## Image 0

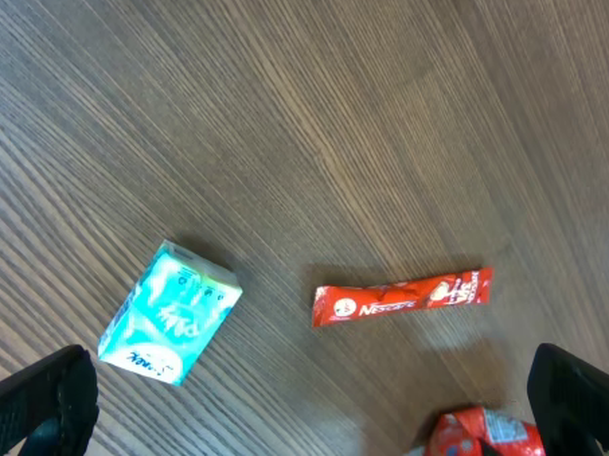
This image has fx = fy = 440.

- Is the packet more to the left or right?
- left
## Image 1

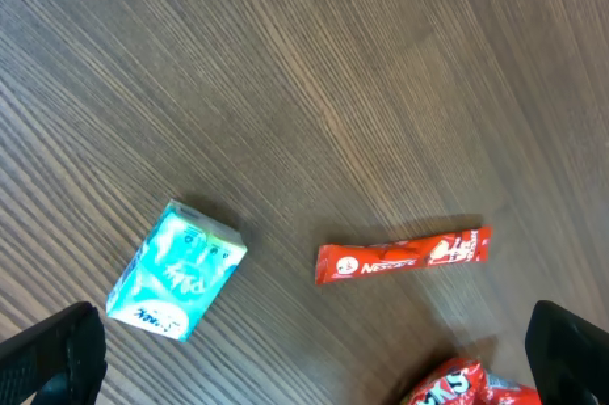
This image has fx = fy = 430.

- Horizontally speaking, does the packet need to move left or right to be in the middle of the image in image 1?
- right
